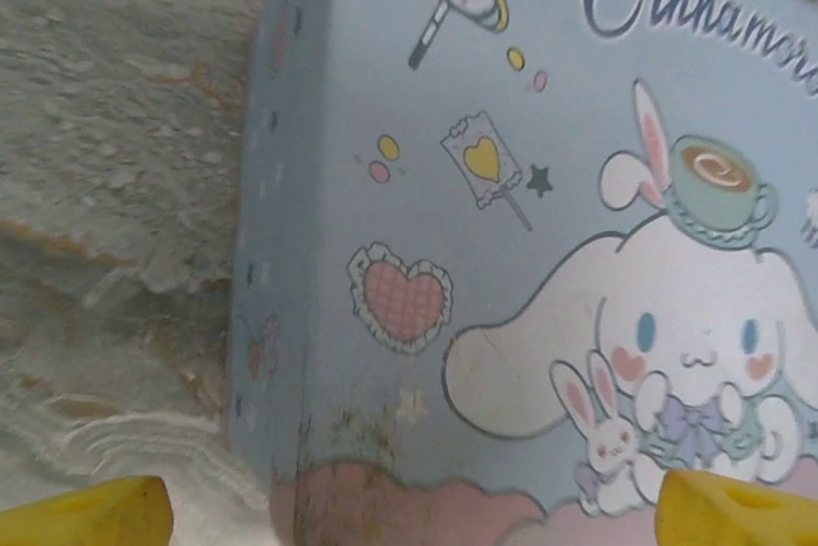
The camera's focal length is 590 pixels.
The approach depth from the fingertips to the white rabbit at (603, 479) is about 0.018 meters.
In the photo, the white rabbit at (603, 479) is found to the right of the gripper.
